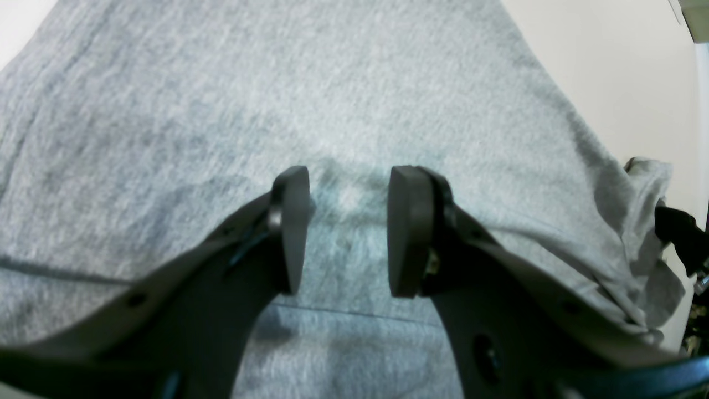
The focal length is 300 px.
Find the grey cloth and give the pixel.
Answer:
(277, 83)

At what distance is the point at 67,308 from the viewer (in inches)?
4.58

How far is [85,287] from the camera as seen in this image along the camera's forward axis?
118mm

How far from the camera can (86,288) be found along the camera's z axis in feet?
0.388

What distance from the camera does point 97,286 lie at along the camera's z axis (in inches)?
4.71

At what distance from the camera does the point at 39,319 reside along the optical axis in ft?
0.372
